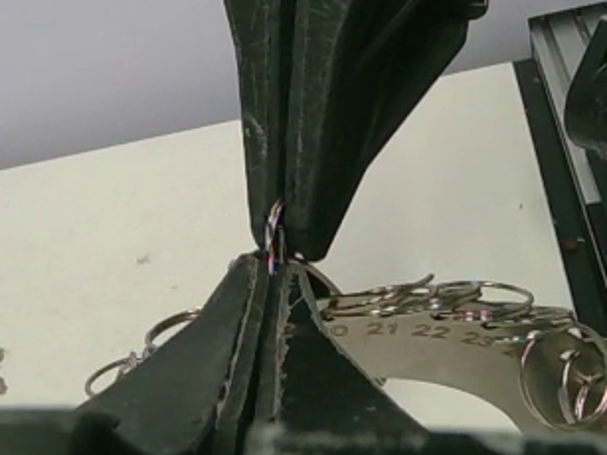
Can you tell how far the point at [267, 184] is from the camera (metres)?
The point at [267, 184] sits about 0.159 m away.
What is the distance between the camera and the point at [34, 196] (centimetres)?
76.0 cm.
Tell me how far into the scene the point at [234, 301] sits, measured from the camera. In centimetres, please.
Somewhere near 11.9 cm.
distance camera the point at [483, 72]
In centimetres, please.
It's about 69.3 cm away.
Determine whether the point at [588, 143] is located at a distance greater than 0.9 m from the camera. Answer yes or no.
no
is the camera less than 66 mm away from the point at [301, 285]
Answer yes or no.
no
